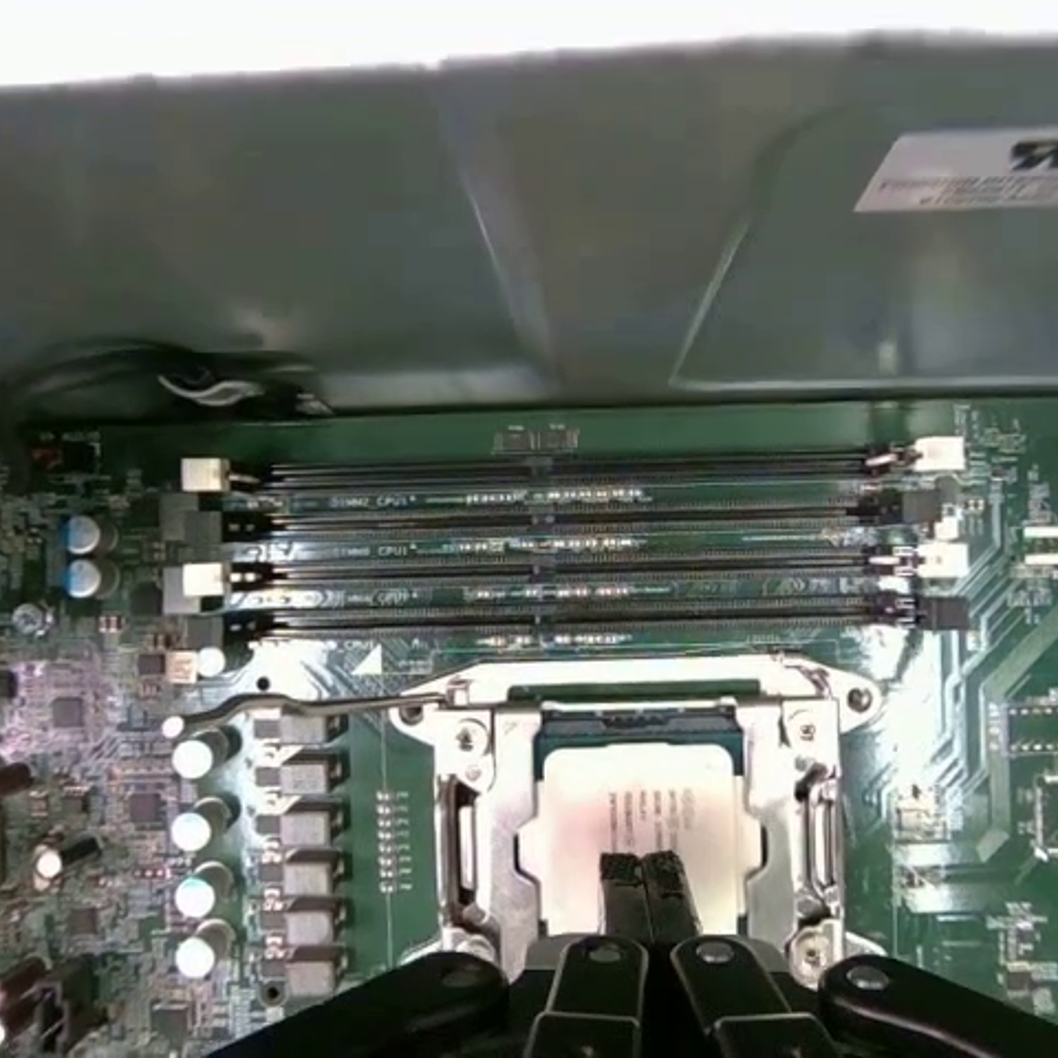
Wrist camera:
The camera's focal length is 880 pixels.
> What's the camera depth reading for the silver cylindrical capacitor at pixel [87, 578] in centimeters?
That's 17.9 cm.
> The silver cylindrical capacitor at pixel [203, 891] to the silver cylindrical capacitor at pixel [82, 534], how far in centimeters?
approx 7.7 cm
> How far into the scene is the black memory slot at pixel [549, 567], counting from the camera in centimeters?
It's 18.3 cm away.
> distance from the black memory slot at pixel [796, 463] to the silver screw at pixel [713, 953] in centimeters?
approx 10.1 cm
